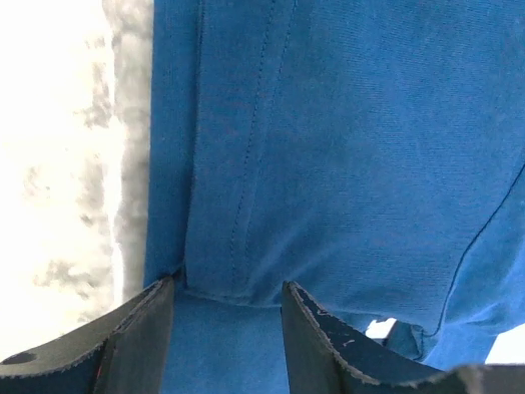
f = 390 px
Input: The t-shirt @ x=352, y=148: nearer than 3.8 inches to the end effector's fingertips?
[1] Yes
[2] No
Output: [1] Yes
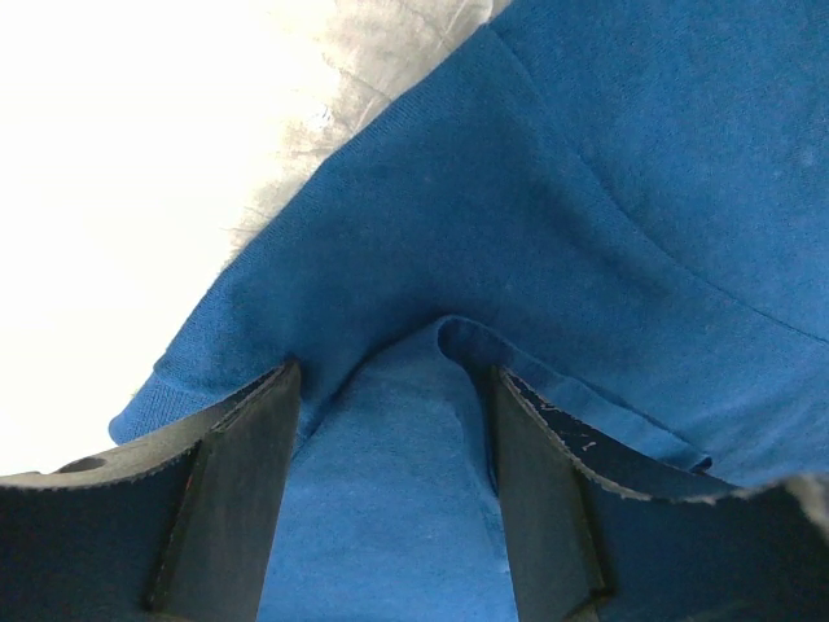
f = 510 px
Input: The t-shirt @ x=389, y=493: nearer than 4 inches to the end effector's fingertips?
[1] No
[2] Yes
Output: [2] Yes
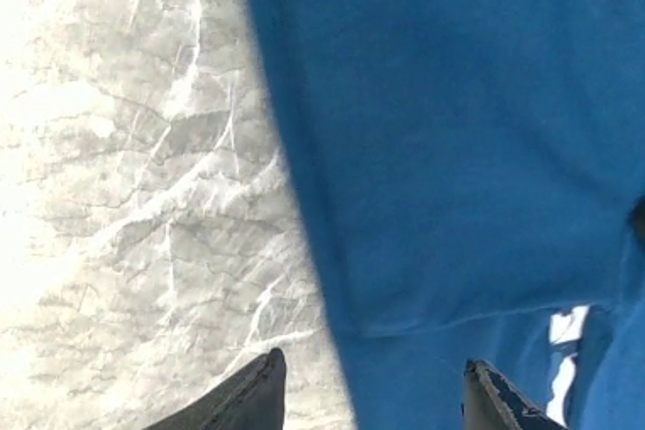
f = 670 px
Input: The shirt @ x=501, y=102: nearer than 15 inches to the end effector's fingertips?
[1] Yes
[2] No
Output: [1] Yes
